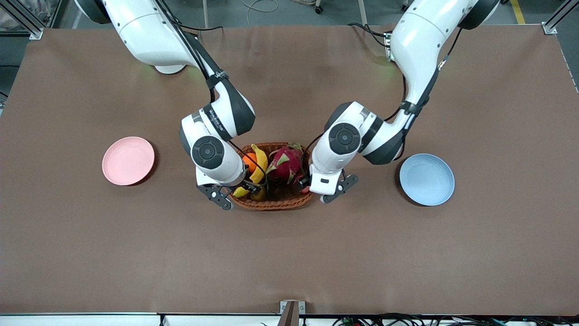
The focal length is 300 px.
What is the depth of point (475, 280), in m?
0.99
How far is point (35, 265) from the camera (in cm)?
101.7
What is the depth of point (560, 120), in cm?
118.9
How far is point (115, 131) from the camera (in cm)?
120.2
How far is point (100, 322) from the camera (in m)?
0.96
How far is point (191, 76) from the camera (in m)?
1.29
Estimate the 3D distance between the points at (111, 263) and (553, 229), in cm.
152.8
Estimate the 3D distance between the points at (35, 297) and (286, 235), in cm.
84.9
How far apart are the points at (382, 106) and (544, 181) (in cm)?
64.2
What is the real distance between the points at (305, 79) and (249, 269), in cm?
78.3
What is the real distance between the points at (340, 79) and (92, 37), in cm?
115.0
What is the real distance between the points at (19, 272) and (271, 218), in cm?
87.0
